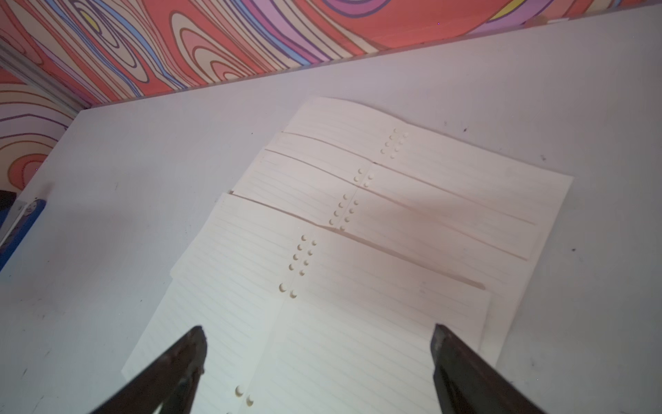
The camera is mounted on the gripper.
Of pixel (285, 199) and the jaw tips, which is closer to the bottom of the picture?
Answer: the jaw tips
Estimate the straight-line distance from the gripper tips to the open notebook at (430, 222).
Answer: 165 mm
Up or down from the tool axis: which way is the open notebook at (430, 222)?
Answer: down
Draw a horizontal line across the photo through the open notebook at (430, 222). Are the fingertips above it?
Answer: no
